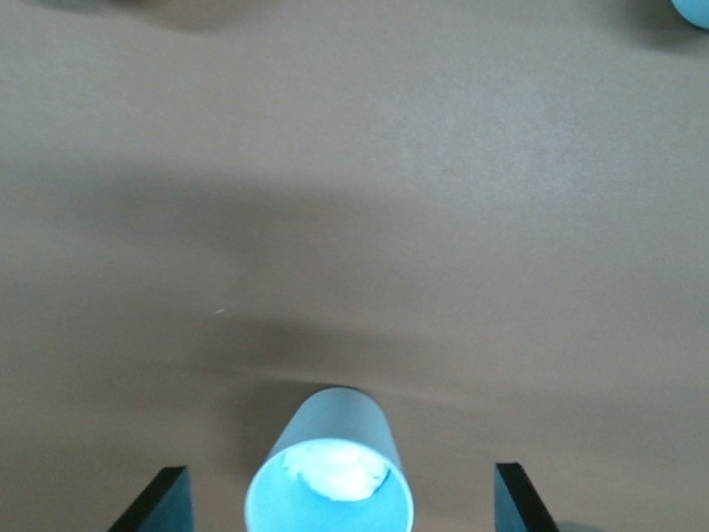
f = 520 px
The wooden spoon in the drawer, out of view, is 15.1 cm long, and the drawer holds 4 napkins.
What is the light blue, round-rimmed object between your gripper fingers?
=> It is a cup.
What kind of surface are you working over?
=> A plain, smooth greyish surface
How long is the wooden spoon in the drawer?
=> 15.1 cm
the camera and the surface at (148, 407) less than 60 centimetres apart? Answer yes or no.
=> Yes.
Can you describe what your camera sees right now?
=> I see a mostly bare greyish surface with soft shadows across it. A light blue cup stands near the bottom between my two gripper fingers, with its open top towards me. The curved edge of another blue object just shows in the top right corner.
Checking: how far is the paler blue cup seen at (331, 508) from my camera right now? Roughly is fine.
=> Approximately 28 centimetres.
